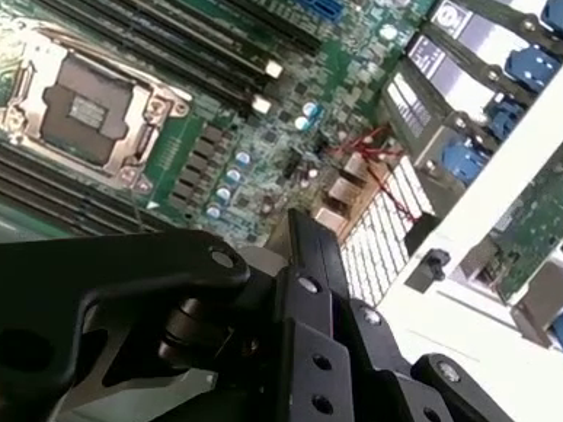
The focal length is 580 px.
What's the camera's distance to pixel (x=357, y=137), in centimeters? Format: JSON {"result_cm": 34.2}
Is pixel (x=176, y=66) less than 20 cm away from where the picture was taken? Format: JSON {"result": false}
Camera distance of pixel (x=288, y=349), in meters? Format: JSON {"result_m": 0.087}
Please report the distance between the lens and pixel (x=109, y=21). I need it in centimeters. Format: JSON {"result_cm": 31.7}
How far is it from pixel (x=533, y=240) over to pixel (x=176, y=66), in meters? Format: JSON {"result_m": 0.224}
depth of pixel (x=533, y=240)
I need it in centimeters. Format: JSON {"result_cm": 32.8}
